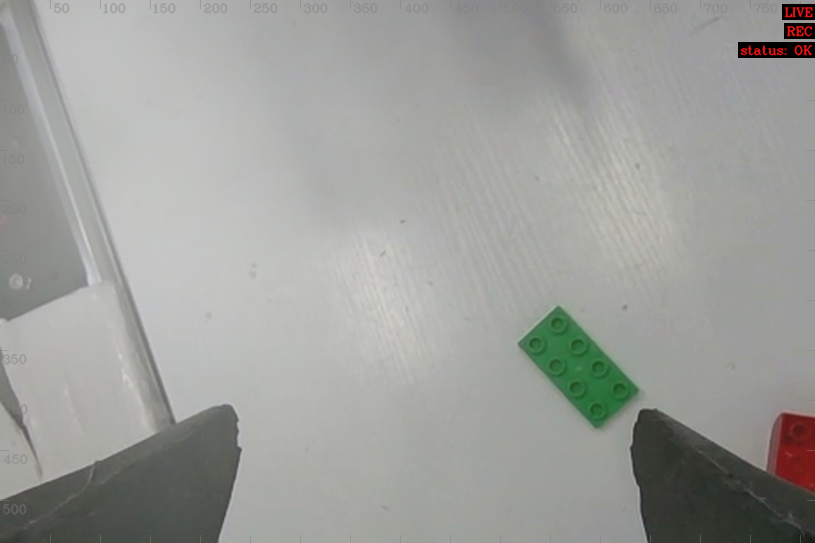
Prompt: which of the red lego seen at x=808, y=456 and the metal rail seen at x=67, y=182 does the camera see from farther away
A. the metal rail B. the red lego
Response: A

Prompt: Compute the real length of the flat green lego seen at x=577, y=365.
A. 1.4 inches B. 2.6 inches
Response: B

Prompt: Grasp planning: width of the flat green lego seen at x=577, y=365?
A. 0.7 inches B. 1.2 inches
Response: B

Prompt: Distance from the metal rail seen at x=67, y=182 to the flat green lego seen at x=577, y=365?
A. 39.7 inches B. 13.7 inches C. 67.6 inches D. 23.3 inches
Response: B

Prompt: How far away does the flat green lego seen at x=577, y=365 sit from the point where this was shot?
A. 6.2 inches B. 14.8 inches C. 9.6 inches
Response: B

